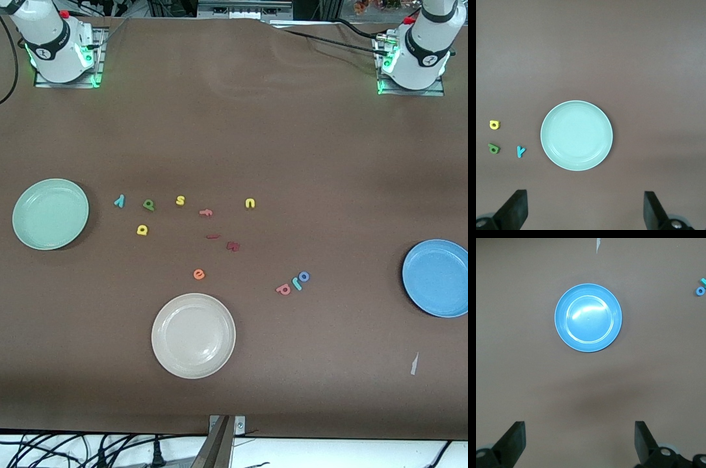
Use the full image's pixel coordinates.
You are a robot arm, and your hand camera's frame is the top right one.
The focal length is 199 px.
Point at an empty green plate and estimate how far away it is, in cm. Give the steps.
Pixel: (577, 135)
Opposite edges: (540, 135), (613, 135)
Size in the image = 613 − 540 = 73 px
Actual size ≈ 20.0 cm
Distance from the camera = focal length × actual size / size in the image = 199 × 20.0 / 73 = 54.5 cm
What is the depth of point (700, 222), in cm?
61.2
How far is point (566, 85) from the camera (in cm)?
54.6
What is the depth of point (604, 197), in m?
0.601
